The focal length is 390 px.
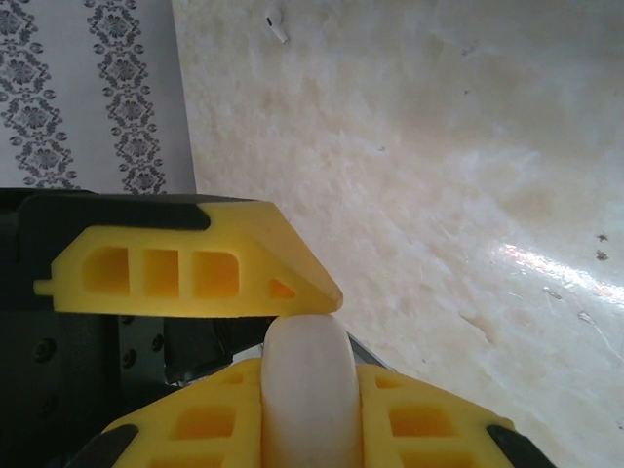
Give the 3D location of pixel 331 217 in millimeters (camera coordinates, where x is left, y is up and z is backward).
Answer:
(-17, 18, -335)

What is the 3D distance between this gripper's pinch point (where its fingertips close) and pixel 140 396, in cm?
7.9

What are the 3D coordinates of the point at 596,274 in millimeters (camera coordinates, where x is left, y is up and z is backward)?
(-128, -16, -171)

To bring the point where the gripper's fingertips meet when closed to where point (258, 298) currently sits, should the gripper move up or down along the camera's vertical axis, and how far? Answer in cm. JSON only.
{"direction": "up", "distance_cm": 2.2}

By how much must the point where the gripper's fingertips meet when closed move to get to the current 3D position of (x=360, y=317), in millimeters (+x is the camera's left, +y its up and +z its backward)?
(-41, -34, -243)

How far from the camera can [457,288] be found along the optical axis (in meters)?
0.238

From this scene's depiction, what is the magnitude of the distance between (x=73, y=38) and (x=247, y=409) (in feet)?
2.155

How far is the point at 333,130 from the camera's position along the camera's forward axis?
0.303 meters

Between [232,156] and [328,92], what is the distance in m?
0.221

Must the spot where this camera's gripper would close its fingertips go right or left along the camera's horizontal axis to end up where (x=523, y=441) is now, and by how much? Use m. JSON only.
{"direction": "right", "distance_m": 0.032}

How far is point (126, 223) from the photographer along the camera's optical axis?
8.6cm

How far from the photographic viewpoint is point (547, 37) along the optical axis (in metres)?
0.164

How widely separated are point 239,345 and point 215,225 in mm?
398

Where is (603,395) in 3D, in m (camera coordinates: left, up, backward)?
(-0.139, -0.075, -0.181)

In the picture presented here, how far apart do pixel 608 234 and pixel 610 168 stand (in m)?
0.028

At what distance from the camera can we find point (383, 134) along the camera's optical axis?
0.259 meters

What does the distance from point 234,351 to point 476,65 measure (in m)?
0.382

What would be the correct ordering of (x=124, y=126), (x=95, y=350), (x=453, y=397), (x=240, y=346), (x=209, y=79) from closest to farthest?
1. (x=453, y=397)
2. (x=95, y=350)
3. (x=240, y=346)
4. (x=209, y=79)
5. (x=124, y=126)

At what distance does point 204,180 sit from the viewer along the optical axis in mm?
606

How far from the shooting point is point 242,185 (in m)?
0.485

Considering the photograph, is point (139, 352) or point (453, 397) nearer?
point (453, 397)

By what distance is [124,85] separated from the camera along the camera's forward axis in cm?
59.7

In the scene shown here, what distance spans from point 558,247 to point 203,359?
368 millimetres

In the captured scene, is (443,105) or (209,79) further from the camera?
(209,79)

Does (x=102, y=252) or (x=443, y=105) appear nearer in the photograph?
(x=102, y=252)

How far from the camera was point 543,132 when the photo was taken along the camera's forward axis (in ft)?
0.573

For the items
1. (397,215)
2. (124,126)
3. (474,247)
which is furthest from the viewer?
(124,126)
